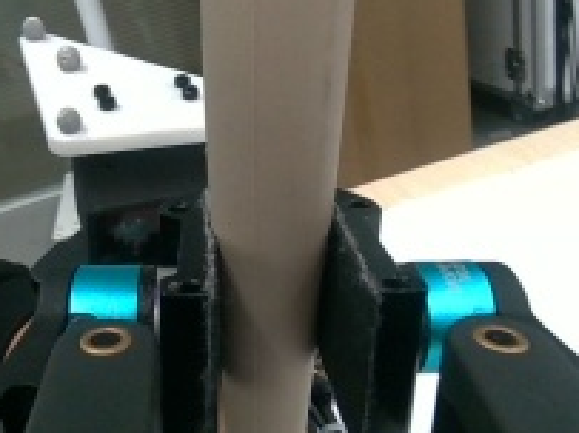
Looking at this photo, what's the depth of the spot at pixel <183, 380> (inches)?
3.1 inches
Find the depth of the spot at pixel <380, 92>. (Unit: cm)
191.8 centimetres
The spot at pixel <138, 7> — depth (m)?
2.103 metres
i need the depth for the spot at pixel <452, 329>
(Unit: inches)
3.0 inches
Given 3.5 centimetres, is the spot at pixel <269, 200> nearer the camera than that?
no
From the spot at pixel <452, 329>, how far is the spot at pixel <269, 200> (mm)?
29 millimetres
